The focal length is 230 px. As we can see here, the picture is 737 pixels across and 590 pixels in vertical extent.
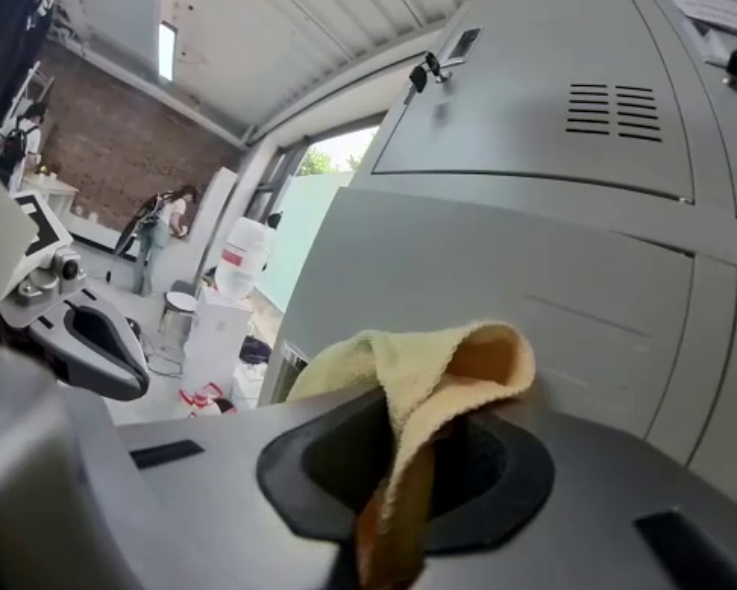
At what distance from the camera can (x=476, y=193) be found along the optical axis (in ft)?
0.437

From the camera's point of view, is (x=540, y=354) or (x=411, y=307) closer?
(x=540, y=354)

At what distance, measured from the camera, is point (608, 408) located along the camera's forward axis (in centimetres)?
6.5

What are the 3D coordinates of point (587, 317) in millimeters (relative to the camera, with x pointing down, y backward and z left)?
(14, -79, -102)

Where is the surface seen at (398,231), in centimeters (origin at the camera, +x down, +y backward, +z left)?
(-4.6, -15.9, -2.1)

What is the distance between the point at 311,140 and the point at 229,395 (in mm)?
2770

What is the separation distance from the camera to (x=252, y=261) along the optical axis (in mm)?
1347

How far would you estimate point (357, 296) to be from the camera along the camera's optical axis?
172mm

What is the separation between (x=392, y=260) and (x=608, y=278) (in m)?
0.132

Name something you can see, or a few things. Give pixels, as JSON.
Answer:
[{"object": "cloth", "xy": [428, 370]}]

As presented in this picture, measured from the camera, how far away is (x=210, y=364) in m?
1.347

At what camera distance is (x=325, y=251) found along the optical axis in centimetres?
19.9

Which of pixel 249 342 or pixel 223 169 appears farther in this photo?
pixel 223 169

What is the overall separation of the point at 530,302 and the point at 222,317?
153.7 cm

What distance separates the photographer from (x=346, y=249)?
0.186 metres

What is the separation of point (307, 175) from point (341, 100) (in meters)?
0.902

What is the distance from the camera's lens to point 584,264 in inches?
3.24

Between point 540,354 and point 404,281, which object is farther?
point 404,281
